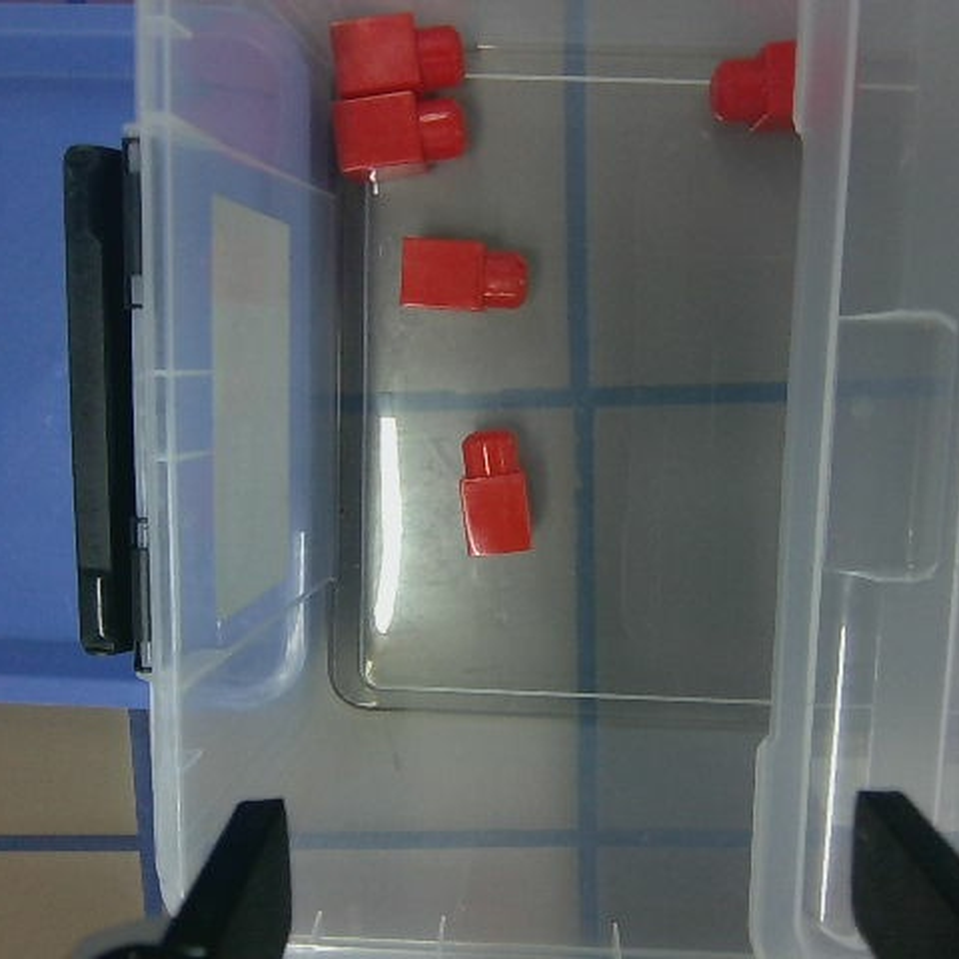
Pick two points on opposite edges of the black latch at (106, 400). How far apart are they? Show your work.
Actual span: about 17.5 cm
Edges: (101, 147), (111, 652)
Apparent span = sqrt((111 - 101)^2 + (652 - 147)^2) = 505 px
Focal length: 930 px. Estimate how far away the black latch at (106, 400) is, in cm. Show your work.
Depth = focal length * actual span / apparent span = 930 * 17.5 / 505 = 32.2 cm
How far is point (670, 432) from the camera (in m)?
0.463
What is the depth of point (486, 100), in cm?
44.1
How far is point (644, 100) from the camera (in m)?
0.439
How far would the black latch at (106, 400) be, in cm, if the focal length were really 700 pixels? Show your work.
Depth = focal length * actual span / apparent span = 700 * 17.5 / 505 = 24.3 cm
